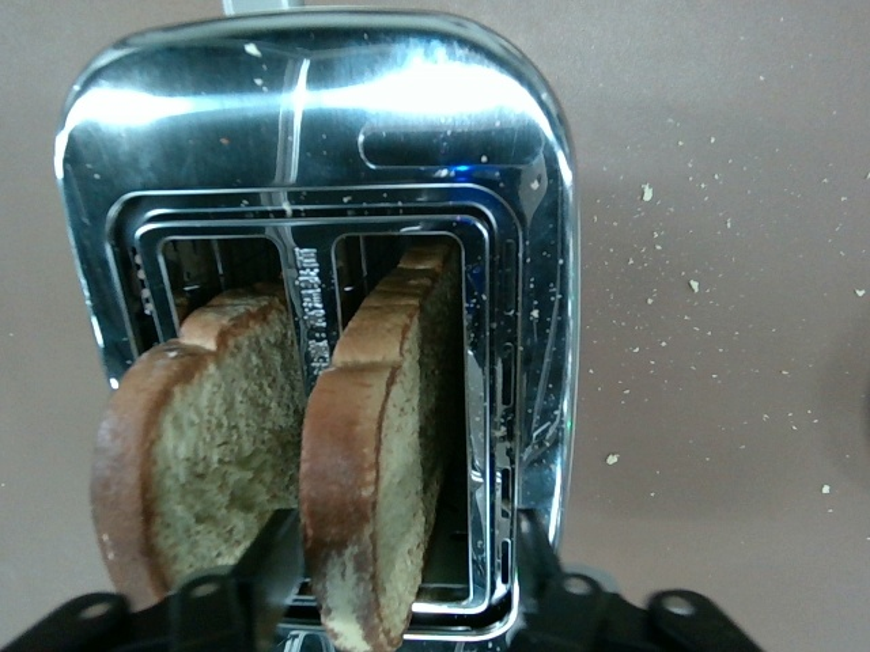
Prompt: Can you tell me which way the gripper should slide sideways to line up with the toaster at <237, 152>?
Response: left

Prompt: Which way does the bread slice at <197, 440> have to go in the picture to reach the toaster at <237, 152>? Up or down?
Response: up

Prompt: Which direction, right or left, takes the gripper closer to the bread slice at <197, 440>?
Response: left

